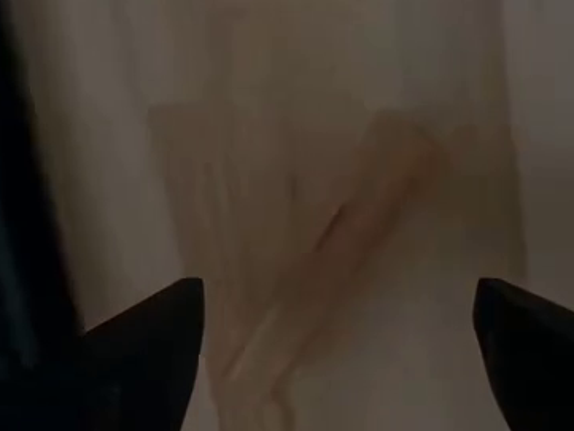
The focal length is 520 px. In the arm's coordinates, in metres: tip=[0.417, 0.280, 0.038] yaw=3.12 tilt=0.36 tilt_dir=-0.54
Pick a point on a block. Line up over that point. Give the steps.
Block: at (349, 210)
Going straight down, the gripper lands at: (377, 264)
Offset right in the image ≈ -0.008 m
Offset up in the image ≈ 0.015 m
Image right, in the arm's axes = (cos(yaw), sin(yaw)) = (cos(3.12), sin(3.12)) = (-1.000, 0.022)
Image up, in the arm's axes = (-sin(yaw), cos(yaw)) = (-0.022, -1.000)
Move = offset right · image right + offset up · image up = -0.008 · (-1.000, 0.022) + 0.015 · (-0.022, -1.000) = (0.008, -0.015) m
New position = tip + move = (0.417, 0.280) + (0.008, -0.015) = (0.425, 0.265) m
Distance to move = √(0.008² + (-0.015)²) = 0.017 m
Lined up to begin with (within 0.02 m)? 0.017 < 0.02, so yes
